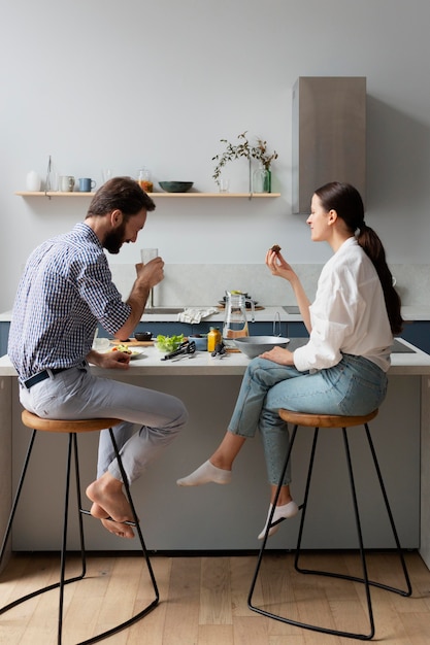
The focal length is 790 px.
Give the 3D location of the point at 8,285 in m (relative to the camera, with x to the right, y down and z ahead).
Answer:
(-1.37, -0.24, 5.23)

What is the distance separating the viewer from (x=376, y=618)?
2.72 meters

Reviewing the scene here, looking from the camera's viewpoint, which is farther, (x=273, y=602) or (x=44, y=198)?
(x=44, y=198)

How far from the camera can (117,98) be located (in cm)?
512

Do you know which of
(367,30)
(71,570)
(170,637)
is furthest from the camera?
(367,30)

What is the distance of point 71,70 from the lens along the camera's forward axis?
201 inches

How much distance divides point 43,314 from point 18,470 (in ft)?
2.99

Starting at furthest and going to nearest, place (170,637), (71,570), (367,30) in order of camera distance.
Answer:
(367,30)
(71,570)
(170,637)

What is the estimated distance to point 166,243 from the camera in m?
5.24

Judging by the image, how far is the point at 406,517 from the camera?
321 cm

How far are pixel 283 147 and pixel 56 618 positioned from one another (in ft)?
11.2

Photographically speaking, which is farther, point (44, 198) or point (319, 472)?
point (44, 198)

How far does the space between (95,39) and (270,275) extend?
1901mm

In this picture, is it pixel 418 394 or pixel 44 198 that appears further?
pixel 44 198

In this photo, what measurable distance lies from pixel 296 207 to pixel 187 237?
30.0 inches

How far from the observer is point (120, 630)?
2650mm

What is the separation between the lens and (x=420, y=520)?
10.6 ft

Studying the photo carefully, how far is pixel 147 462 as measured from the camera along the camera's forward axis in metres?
2.82

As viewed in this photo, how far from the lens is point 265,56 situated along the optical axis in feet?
16.7

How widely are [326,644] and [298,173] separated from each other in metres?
3.02

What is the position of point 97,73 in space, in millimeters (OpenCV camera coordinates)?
(-761, -1612, 5102)

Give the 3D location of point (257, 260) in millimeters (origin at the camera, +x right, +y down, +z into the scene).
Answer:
(282, -416, 5262)

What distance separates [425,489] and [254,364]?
94cm
